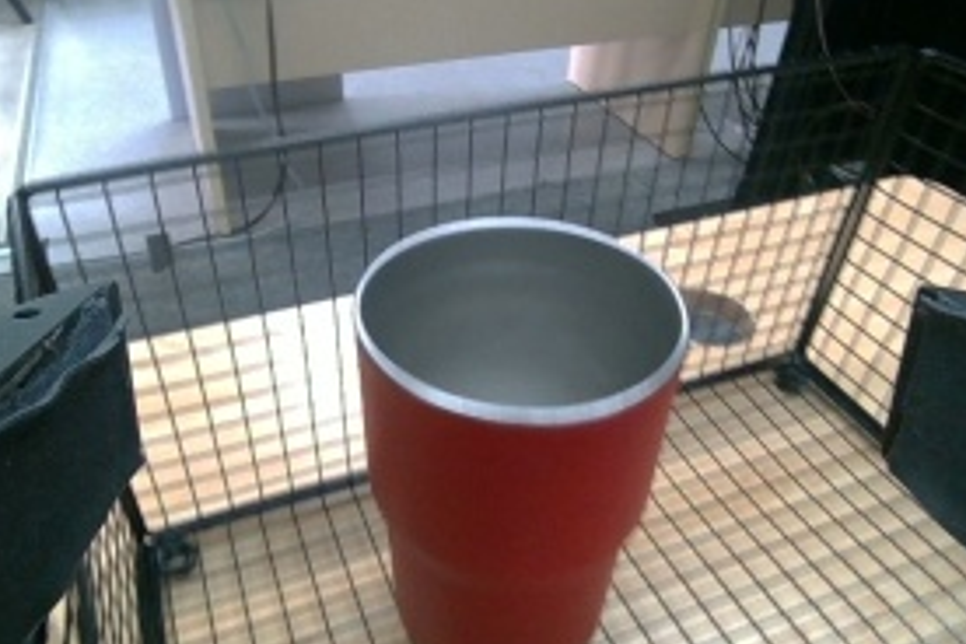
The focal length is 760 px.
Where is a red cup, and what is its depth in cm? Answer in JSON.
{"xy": [519, 320], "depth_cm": 24.6}
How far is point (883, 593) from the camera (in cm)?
28.6
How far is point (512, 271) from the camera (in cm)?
23.6
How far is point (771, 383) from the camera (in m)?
0.373
